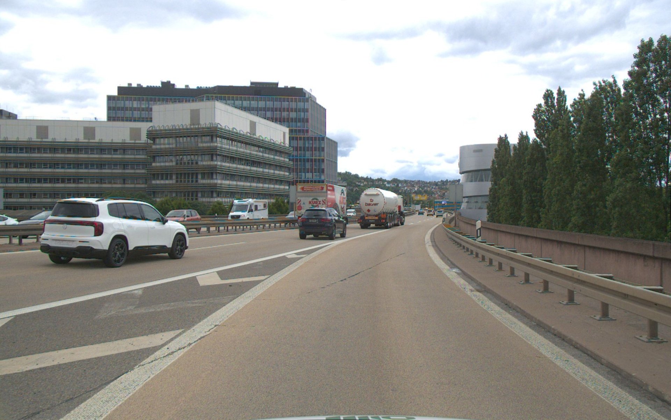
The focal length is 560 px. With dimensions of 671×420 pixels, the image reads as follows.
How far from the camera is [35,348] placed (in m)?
6.19

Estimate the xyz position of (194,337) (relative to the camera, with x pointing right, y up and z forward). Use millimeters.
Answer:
(-1762, -1499, 6768)

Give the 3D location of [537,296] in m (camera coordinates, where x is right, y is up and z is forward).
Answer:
(3.54, -1.54, 10.18)

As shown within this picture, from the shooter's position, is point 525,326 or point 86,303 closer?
point 525,326

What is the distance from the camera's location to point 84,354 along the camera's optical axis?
19.5ft

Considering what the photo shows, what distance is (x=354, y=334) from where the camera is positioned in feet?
23.7

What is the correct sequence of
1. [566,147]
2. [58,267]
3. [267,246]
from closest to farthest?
[58,267], [267,246], [566,147]

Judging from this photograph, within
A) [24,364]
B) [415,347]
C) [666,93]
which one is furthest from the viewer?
[666,93]

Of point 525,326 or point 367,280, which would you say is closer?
point 525,326

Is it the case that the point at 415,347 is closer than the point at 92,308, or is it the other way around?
the point at 415,347

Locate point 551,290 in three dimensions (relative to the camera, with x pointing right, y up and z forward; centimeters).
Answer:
(398, -151, 1066)

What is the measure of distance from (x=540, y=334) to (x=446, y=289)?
420 cm

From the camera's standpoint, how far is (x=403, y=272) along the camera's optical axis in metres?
14.8

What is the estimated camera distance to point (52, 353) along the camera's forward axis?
596 centimetres

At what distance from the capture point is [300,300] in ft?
32.4

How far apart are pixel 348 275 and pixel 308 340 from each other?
7.18 m

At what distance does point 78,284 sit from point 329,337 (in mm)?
6522

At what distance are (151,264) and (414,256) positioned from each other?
29.6 ft

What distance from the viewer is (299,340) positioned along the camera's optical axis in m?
6.81

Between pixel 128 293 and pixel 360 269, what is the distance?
684 cm

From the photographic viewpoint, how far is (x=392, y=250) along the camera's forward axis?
2231cm

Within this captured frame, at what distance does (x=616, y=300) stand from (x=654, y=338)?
0.57m

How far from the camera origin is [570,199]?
180ft
